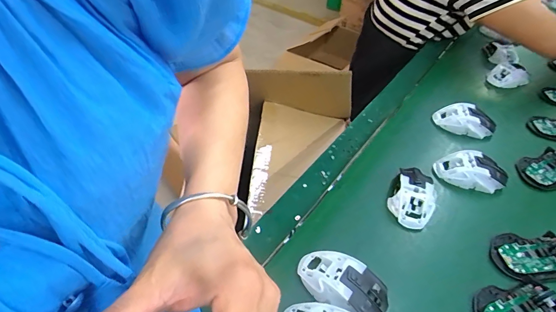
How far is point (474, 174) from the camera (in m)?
0.58
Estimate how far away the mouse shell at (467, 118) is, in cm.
69.2
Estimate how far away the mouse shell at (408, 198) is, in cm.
55.3
